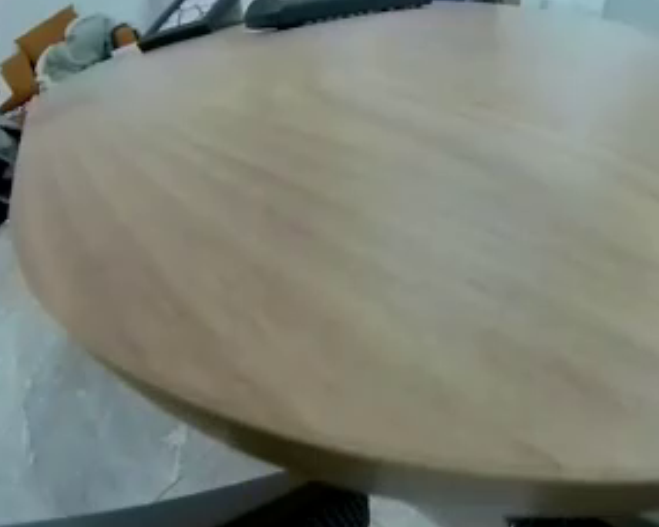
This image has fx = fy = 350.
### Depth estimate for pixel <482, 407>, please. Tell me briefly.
About 32 millimetres from the camera.

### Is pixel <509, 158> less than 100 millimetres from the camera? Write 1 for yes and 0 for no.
1

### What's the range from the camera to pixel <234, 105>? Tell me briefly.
Roughly 111 millimetres from the viewpoint.

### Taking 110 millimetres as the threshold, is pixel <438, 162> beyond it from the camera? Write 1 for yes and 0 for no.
0

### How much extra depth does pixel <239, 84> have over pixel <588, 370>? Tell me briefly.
Depth difference is 94 millimetres.

